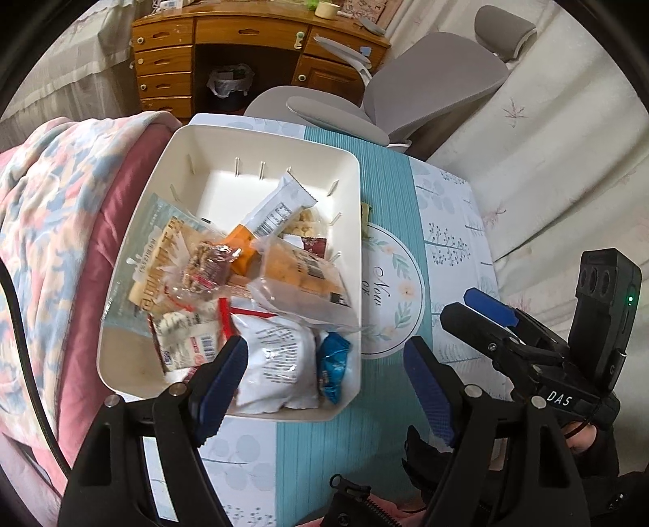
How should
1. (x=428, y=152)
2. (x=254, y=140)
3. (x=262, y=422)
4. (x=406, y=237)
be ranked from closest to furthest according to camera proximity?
(x=262, y=422), (x=254, y=140), (x=406, y=237), (x=428, y=152)

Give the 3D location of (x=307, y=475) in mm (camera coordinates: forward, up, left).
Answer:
(238, -251, 18)

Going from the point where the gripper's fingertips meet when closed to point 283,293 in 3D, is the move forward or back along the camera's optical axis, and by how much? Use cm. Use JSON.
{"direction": "forward", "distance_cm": 6.6}

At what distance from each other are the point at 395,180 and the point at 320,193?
0.549 ft

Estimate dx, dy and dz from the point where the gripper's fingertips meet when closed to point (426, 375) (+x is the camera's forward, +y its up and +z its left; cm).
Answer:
(-4.2, -0.6, -4.2)

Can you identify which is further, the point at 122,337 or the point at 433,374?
the point at 122,337

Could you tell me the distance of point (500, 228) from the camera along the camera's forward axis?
44.1 centimetres

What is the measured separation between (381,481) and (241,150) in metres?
0.502

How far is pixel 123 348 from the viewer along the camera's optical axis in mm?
183

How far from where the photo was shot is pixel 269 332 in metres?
0.206

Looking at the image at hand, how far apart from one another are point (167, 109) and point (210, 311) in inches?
53.15

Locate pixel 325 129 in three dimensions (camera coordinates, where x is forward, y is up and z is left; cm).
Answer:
(43.2, 28.6, -0.7)

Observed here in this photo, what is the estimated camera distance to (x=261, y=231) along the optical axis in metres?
0.266

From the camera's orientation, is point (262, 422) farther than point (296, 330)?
Yes

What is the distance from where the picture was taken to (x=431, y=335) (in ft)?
1.155

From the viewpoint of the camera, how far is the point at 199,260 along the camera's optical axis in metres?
0.223

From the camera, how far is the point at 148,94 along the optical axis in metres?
0.781

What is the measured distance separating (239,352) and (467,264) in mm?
461

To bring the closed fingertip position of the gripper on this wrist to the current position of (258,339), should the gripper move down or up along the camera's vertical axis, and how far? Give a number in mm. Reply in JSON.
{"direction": "down", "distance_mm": 22}

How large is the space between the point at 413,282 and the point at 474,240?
220mm

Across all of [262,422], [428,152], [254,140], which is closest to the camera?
[262,422]

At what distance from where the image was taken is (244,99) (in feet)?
3.810

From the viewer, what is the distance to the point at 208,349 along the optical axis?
0.216m

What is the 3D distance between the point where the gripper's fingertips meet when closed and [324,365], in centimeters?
10.9

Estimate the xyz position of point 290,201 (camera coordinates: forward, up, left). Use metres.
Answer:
(0.277, 0.084, 0.037)

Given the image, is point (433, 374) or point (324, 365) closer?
point (433, 374)

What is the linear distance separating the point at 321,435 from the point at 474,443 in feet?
0.862
